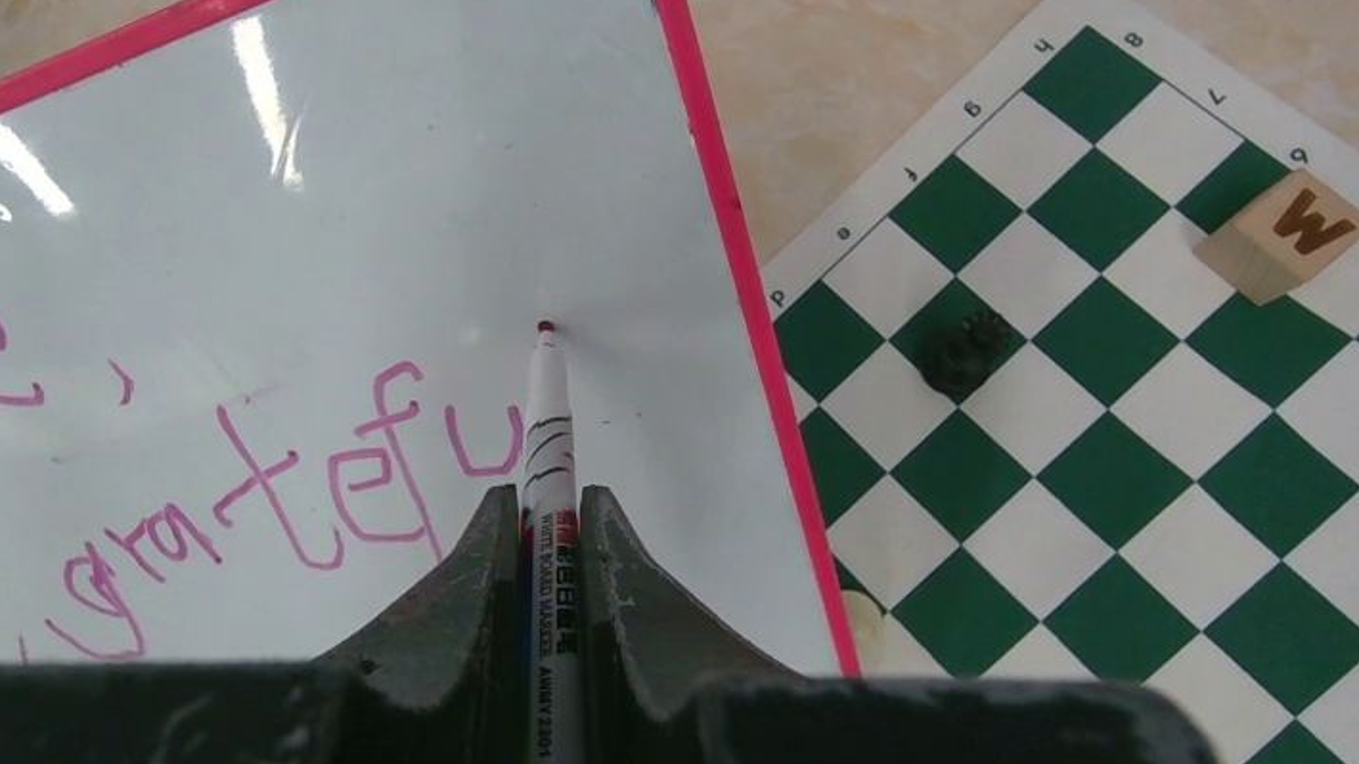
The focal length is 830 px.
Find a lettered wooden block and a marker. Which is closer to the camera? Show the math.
Lettered wooden block: at (1298, 226), depth ≈ 27.8 cm
Marker: at (548, 441), depth ≈ 15.0 cm
Compare the depths: 15.0 < 27.8
Answer: marker
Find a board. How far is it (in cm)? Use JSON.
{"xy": [1118, 519], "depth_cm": 30.1}
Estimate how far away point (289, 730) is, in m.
0.032
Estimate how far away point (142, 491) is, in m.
0.230
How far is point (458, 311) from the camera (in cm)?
19.7
